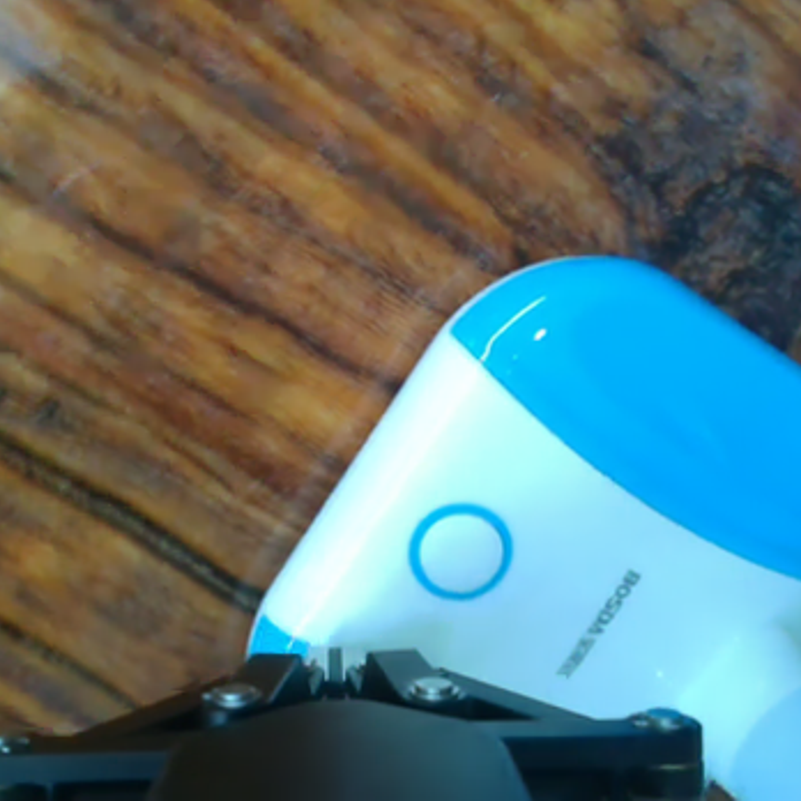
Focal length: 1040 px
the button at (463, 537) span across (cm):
2.5
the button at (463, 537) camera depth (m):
0.258
